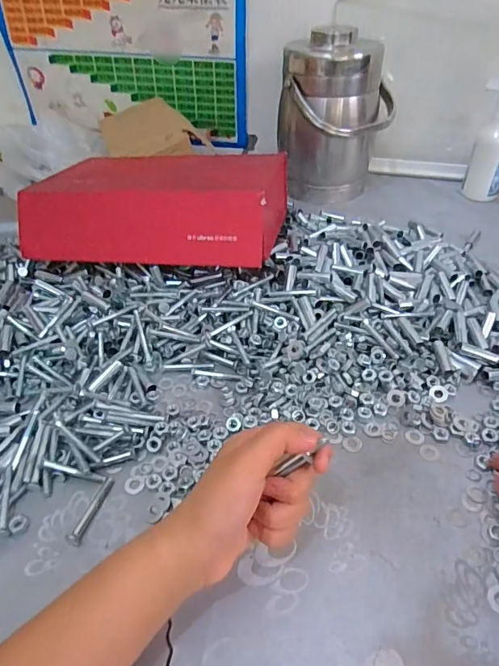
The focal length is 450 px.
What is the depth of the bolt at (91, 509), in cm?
35.3
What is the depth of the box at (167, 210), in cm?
58.1
